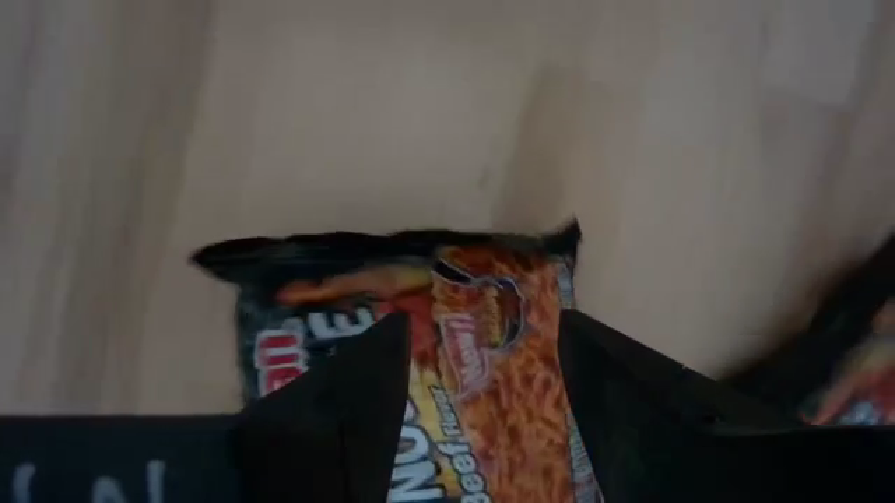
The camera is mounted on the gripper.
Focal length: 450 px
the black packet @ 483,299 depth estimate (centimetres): 14.0
